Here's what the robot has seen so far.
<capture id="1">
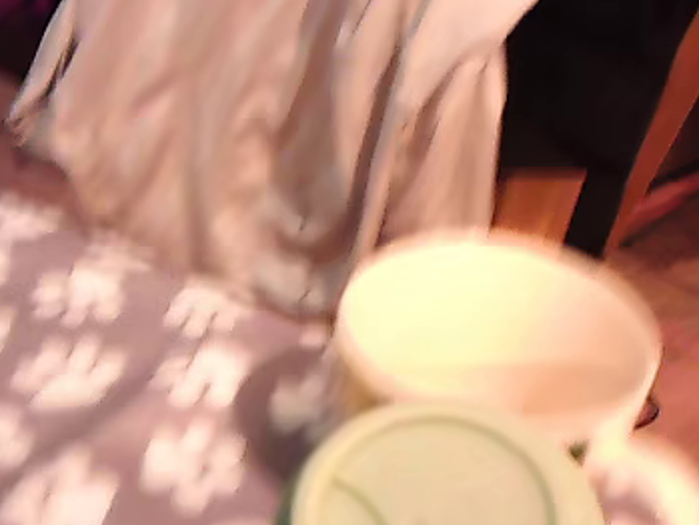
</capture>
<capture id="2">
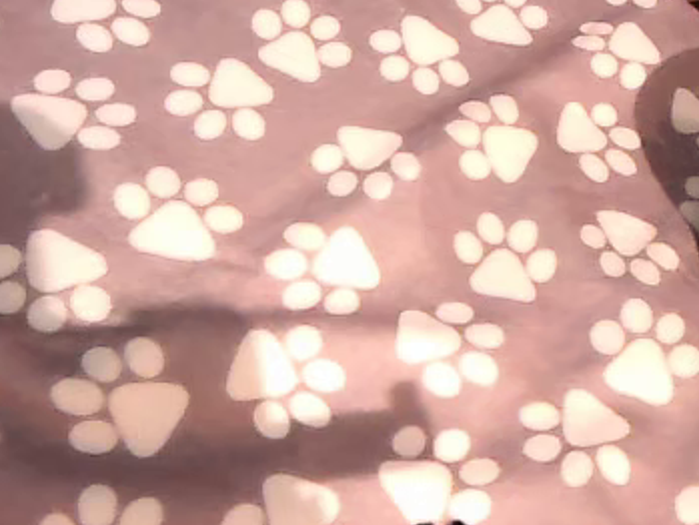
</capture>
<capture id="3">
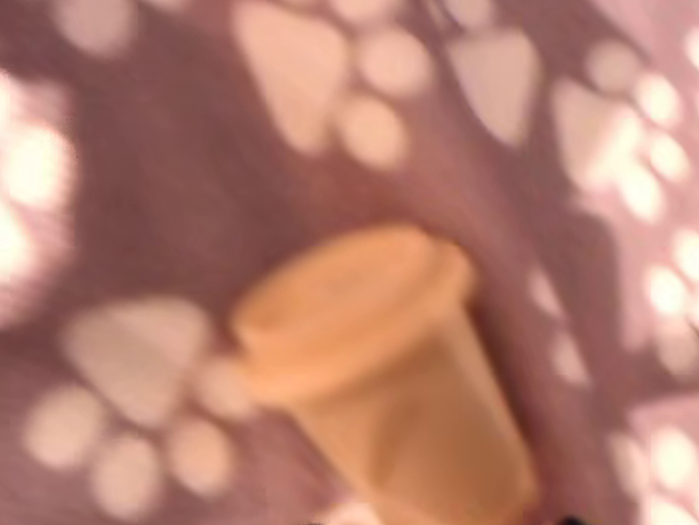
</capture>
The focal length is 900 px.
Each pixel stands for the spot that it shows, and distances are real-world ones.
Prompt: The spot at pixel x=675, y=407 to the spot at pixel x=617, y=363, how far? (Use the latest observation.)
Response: approx. 0.017m

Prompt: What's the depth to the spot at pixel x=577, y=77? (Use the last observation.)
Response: approx. 0.176m

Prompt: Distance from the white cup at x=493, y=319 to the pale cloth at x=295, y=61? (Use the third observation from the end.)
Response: approx. 0.277m

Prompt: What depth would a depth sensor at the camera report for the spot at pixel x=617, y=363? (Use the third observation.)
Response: approx. 0.170m

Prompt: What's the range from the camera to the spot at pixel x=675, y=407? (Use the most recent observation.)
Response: approx. 0.175m

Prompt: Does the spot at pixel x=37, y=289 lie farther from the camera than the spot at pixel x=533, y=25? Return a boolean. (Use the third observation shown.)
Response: false

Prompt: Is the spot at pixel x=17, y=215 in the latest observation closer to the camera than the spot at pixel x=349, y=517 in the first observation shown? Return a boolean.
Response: false

